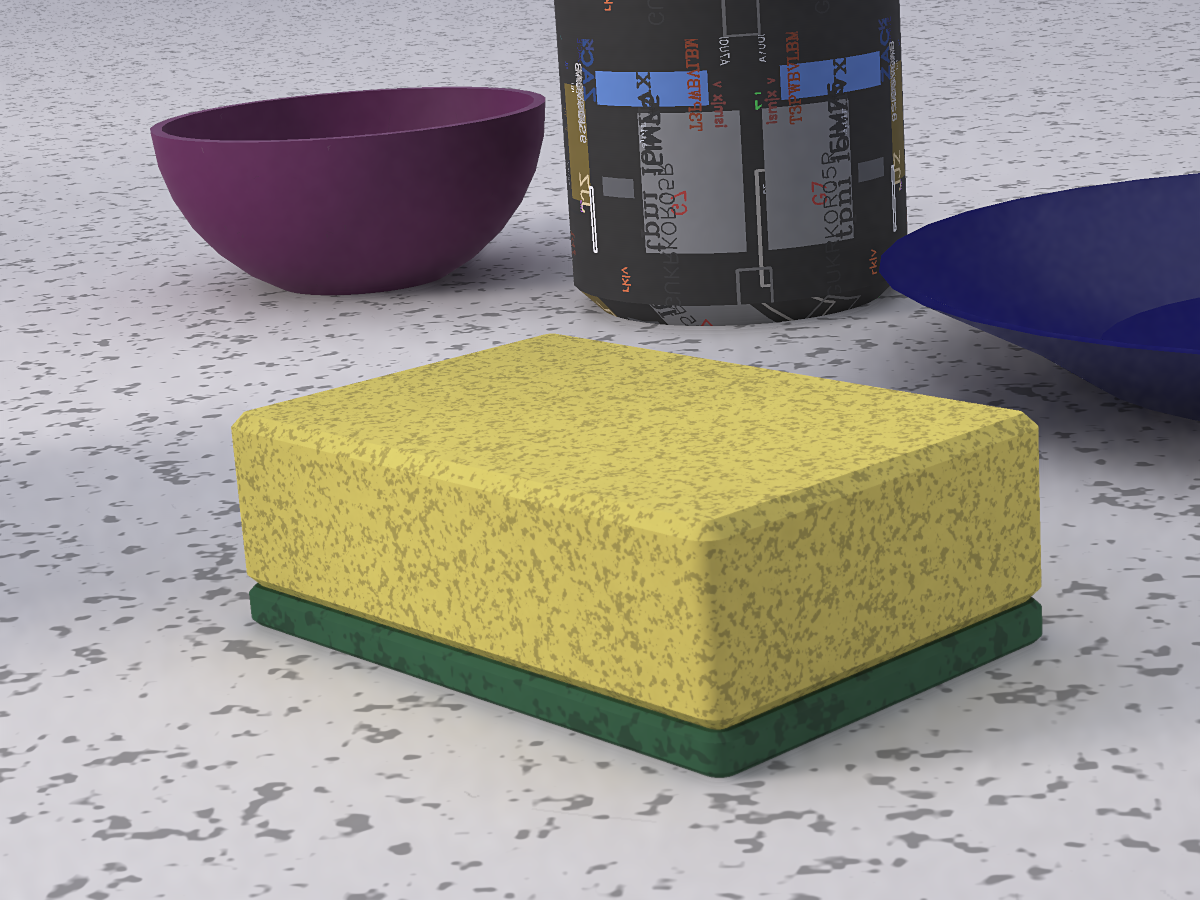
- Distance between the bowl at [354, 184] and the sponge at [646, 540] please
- Approximately 12.0 inches.
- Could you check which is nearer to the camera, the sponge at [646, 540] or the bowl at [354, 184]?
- The sponge is closer to the camera.
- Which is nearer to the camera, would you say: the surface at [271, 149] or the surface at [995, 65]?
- It's the surface at [271, 149].
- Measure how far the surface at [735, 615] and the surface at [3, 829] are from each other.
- approx 3.7 inches
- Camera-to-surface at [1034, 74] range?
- About 38.4 inches.
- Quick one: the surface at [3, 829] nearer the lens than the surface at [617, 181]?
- yes
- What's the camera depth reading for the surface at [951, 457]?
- Close to 12.7 inches.
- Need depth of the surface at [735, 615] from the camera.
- I'd estimate 11.7 inches.
